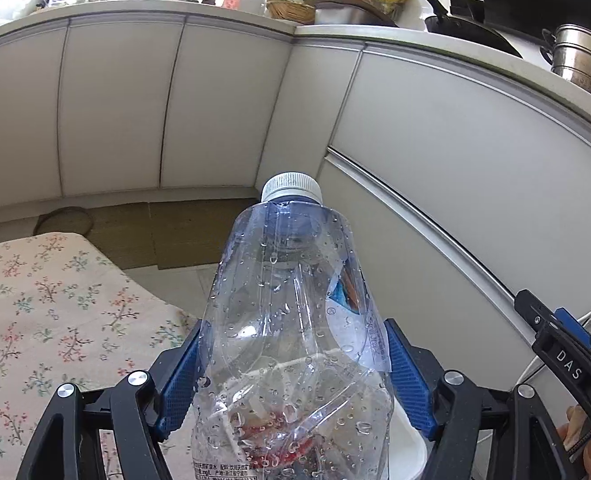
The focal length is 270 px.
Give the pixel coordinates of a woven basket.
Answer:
(289,9)

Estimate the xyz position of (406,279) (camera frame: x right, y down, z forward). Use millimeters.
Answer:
(240, 83, 549)

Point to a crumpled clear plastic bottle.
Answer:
(293, 342)

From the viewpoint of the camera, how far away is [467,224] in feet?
1.395

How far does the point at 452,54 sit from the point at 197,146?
2.811 feet

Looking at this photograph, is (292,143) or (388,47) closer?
(388,47)

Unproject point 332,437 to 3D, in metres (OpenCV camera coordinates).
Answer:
(0.013, 0.069, 0.076)

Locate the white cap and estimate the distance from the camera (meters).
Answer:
(291,187), 0.134 meters

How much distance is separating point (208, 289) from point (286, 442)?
708 millimetres

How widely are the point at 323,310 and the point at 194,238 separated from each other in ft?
2.858

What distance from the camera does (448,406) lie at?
60 mm

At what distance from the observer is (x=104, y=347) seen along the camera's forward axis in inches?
10.24

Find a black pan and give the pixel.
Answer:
[466,24]

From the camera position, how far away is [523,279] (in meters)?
0.332

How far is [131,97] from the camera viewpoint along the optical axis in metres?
0.678

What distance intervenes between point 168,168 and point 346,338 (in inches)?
39.37

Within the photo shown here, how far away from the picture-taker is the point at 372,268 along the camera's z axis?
63.2 centimetres

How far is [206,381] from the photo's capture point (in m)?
0.082

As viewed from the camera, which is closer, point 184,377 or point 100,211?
point 184,377

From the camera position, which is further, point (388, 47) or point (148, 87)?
point (148, 87)

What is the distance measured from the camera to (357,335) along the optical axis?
9.7 centimetres
